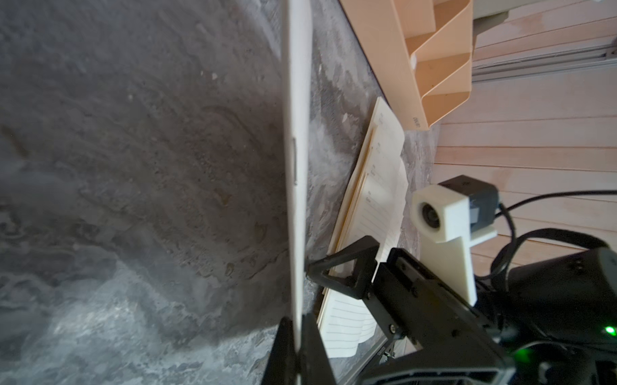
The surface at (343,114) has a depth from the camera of 249 mm.
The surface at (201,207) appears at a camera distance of 130 mm.
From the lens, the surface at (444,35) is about 282 mm away.
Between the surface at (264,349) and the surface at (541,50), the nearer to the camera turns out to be the surface at (264,349).
